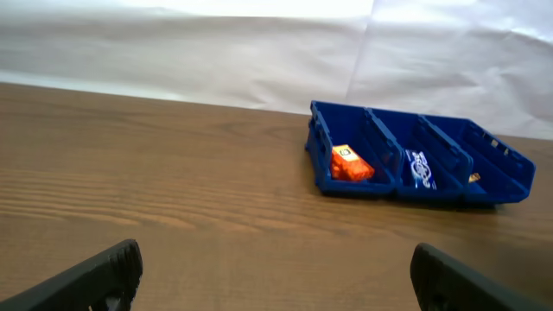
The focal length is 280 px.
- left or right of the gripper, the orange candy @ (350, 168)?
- Right
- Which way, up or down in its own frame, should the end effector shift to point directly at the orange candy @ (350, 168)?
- Down
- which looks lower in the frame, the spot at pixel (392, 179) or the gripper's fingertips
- The gripper's fingertips
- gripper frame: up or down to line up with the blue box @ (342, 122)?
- Down
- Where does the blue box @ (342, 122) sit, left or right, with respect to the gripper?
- Right
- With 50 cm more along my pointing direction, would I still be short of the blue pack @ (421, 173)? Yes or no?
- No
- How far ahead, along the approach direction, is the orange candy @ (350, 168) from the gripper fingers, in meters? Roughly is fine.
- 0.27 m
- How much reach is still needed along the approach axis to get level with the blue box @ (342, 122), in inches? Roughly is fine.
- 16 in
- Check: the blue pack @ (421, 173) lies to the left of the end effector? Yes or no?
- No
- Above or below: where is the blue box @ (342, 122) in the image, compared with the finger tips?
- Above
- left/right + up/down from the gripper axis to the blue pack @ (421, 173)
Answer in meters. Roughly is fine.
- Right 0.20 m, then down 0.13 m
